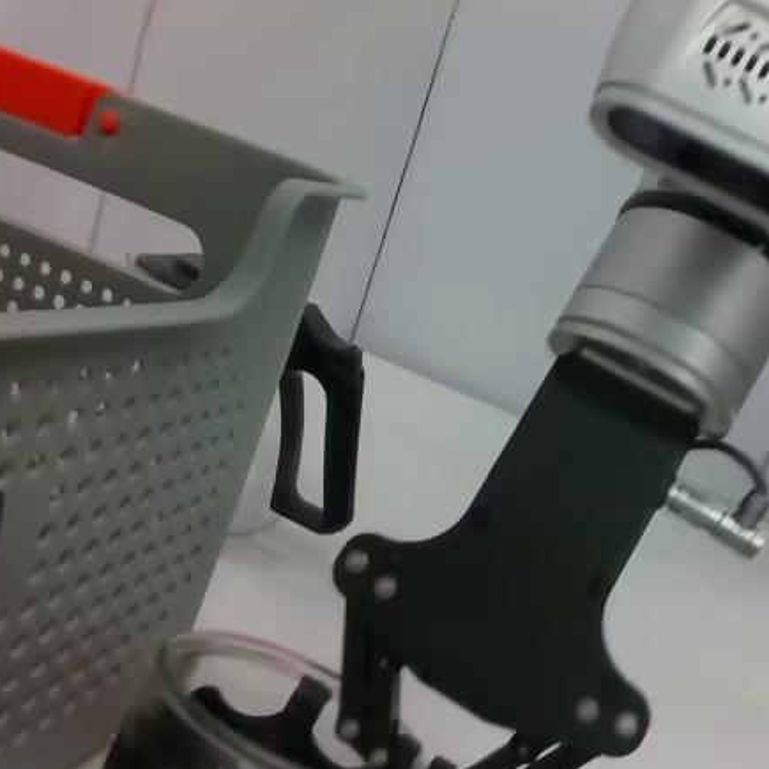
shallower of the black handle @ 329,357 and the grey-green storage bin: The grey-green storage bin
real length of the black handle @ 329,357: 102 millimetres
